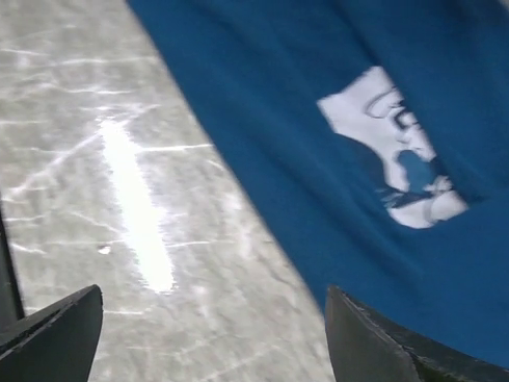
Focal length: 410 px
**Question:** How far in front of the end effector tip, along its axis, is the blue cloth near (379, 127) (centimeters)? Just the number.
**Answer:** 17.2

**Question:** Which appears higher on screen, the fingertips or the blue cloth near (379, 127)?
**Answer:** the blue cloth near (379, 127)

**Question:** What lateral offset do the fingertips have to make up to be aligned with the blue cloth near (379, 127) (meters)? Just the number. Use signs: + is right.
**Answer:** 0.115

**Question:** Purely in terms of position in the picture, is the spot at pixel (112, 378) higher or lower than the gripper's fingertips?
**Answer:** lower

